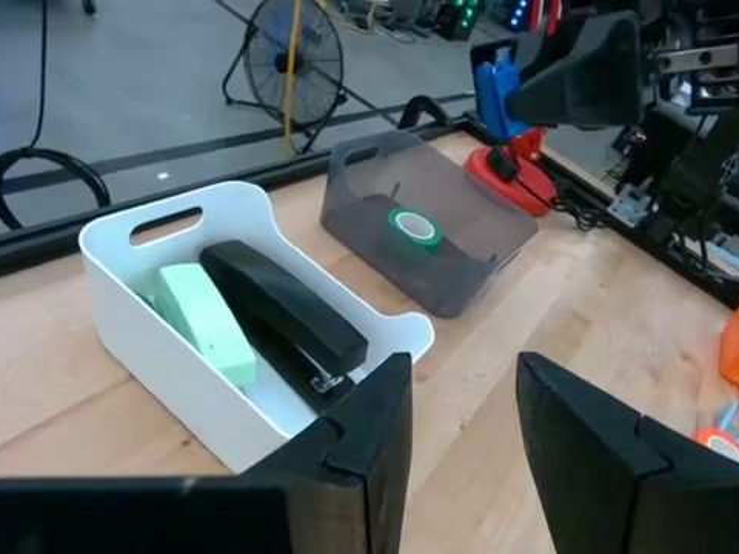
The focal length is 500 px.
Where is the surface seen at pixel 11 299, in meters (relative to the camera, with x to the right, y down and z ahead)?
(-0.235, 0.015, 0.350)

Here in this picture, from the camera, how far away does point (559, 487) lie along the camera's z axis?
0.258 feet

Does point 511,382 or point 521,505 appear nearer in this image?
point 521,505

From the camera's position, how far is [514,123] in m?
0.256

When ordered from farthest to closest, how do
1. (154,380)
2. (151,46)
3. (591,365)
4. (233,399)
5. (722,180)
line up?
(151,46) > (722,180) > (591,365) > (154,380) > (233,399)

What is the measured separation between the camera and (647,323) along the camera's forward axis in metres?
0.592

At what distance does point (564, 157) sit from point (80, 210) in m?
1.430

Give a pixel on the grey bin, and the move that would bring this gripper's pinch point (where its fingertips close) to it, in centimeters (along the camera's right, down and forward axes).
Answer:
(451, 270), offset (5.4, -2.6, 33.2)

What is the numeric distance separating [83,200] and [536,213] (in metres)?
1.475

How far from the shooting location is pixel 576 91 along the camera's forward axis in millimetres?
256

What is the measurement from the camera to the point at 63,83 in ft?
6.984

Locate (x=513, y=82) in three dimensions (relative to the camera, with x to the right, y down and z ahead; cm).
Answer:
(7.7, -10.3, 25.8)

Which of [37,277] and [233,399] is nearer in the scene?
[233,399]

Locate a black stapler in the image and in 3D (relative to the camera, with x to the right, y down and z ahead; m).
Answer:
(287,316), at (-0.054, 0.026, 0.341)

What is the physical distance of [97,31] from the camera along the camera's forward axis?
8.426 feet

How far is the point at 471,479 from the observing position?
1.163ft

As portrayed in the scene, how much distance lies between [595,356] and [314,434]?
508mm

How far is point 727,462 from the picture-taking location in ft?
0.187

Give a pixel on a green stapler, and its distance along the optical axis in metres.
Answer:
(208, 319), 0.315 metres

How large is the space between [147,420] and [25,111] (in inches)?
80.85
